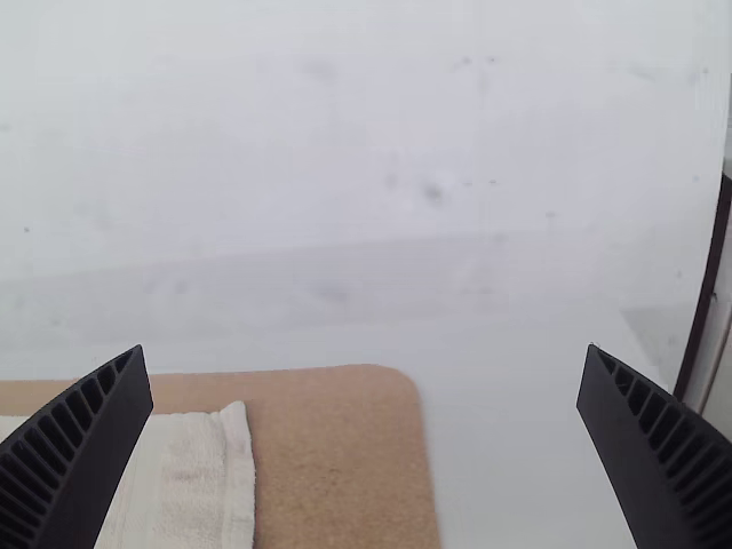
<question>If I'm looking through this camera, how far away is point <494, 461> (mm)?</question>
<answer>Looks like 367 mm.</answer>
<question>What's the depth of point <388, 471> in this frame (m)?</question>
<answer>Approximately 0.365 m.</answer>
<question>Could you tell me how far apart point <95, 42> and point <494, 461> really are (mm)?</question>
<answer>It's about 592 mm.</answer>
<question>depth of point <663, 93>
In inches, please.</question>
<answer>It's 25.9 in away.</answer>
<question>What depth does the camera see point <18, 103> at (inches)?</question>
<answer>The depth is 24.5 in.</answer>
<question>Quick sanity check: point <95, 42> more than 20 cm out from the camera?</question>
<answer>Yes.</answer>
